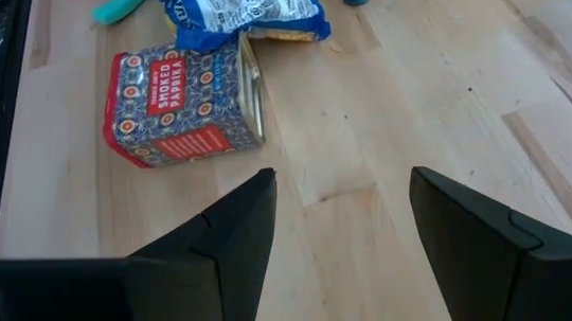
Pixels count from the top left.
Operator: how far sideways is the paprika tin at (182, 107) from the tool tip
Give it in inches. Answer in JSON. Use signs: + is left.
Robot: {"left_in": 3.3}
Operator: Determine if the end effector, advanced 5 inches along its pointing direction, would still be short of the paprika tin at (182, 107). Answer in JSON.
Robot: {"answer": false}
